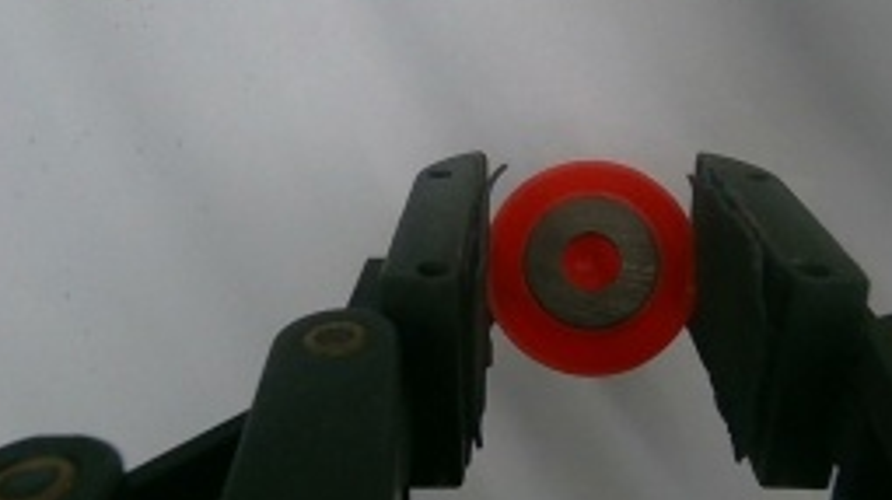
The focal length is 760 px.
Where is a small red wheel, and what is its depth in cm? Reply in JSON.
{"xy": [589, 232], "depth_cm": 9.5}
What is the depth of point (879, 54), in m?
0.140
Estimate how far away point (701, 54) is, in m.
0.142
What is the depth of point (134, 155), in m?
0.147
